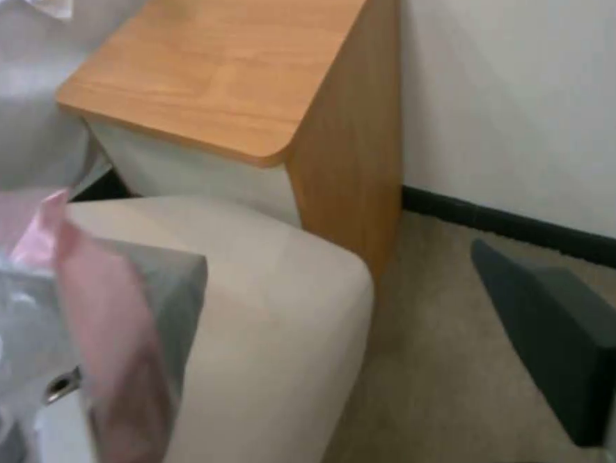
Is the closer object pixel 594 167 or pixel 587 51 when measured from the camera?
pixel 587 51

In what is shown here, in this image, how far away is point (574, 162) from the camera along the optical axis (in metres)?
0.554

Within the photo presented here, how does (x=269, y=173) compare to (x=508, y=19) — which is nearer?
(x=269, y=173)

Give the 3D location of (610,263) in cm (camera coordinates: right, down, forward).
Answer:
(57.4, 4.6, 62.3)

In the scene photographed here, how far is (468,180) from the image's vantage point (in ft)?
2.248

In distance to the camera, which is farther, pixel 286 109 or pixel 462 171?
pixel 462 171

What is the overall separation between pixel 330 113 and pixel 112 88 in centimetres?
29.6

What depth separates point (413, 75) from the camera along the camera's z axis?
0.596 m

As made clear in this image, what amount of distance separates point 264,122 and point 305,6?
0.561ft

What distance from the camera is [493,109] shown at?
563 millimetres

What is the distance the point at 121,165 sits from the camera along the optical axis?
1.775ft

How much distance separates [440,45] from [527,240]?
1.209 ft

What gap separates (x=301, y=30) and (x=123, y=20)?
0.409 metres

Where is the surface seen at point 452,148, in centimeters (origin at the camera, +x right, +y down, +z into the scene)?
(28.3, -12.3, 65.5)

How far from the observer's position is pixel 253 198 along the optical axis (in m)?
0.407

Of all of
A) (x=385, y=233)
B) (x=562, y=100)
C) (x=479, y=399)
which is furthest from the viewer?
(x=385, y=233)

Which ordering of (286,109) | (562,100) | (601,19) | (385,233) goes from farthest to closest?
(385,233) > (562,100) > (601,19) > (286,109)

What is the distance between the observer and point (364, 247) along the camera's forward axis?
601 mm

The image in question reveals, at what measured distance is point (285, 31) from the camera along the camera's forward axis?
1.368ft

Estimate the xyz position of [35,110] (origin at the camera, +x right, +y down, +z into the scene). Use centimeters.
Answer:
(-41.4, -13.8, 51.5)

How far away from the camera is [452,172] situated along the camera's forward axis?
0.691m

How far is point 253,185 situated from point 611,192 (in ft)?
1.972

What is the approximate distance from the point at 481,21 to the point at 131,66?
19.86 inches
